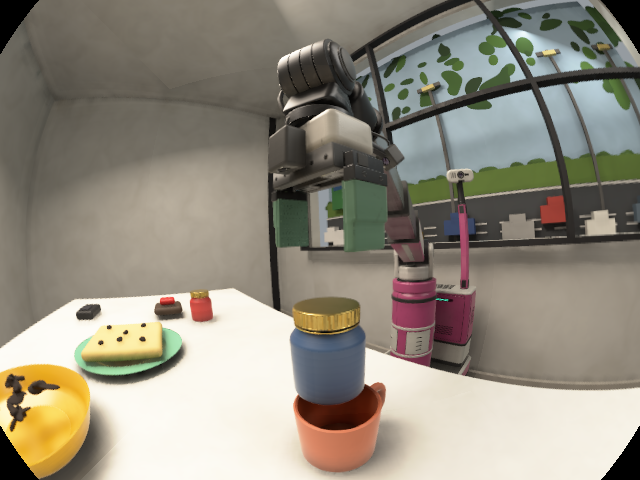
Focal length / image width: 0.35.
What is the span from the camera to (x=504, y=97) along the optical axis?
1.032 metres

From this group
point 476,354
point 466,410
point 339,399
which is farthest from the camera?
point 476,354

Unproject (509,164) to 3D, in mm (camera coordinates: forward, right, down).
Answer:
(1122, 1356, -540)

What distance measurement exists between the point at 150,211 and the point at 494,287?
3.209m

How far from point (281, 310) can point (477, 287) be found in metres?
2.492

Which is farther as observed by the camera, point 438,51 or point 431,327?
point 438,51

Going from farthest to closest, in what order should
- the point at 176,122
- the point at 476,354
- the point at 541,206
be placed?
the point at 176,122
the point at 476,354
the point at 541,206

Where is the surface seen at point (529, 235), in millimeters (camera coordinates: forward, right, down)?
(975, 1336, -29)

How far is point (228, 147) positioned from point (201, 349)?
2.809 meters

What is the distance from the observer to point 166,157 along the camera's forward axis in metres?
2.109

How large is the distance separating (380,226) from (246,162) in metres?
3.008

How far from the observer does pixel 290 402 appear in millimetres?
276

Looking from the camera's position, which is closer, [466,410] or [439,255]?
[466,410]

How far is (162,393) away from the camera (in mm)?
244

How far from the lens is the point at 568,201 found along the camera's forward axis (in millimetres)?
594

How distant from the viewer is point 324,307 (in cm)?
20.4

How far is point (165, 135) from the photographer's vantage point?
2076 mm

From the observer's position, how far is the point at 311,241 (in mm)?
2506

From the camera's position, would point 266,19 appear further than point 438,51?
No

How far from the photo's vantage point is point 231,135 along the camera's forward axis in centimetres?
264.4

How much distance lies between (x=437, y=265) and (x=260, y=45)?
2521 millimetres

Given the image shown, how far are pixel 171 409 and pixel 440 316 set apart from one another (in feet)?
4.038

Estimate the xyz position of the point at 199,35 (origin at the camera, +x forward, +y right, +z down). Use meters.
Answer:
(1.220, -1.119, -1.899)
